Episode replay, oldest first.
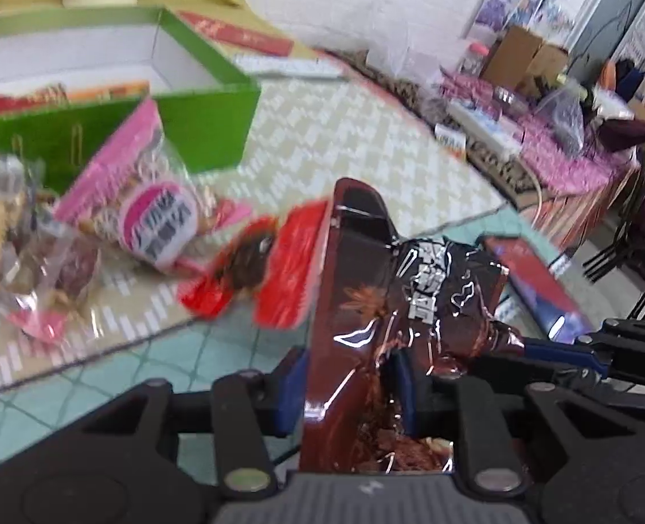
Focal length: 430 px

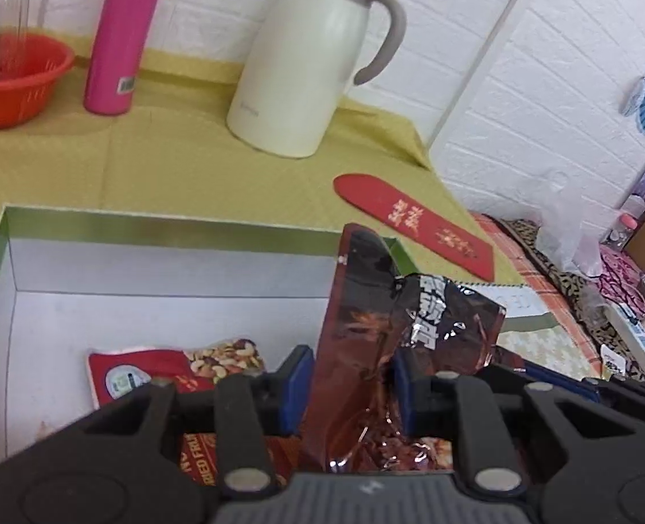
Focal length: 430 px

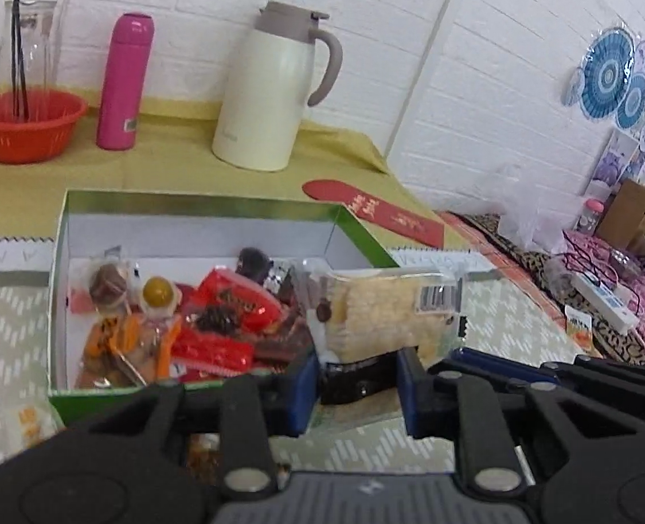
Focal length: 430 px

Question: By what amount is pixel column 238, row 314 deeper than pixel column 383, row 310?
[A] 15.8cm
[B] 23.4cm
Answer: [A] 15.8cm

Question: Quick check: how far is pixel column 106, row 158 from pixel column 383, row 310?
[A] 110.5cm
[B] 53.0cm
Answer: [B] 53.0cm

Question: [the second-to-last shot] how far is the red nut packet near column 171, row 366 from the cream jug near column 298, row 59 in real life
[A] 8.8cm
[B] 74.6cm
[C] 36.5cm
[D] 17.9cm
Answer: [C] 36.5cm

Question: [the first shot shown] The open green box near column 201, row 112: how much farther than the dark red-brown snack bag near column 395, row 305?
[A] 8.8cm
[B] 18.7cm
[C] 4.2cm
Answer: [A] 8.8cm

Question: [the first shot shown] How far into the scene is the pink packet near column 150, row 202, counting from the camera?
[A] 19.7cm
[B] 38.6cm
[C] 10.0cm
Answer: [A] 19.7cm

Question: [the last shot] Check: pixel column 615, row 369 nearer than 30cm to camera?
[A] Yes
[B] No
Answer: [A] Yes

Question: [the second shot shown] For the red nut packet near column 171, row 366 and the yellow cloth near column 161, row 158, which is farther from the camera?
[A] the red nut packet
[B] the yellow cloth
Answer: [B] the yellow cloth

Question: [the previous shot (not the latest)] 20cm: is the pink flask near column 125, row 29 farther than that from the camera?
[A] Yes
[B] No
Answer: [A] Yes

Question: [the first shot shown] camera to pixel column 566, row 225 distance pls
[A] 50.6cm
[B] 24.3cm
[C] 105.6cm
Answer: [C] 105.6cm

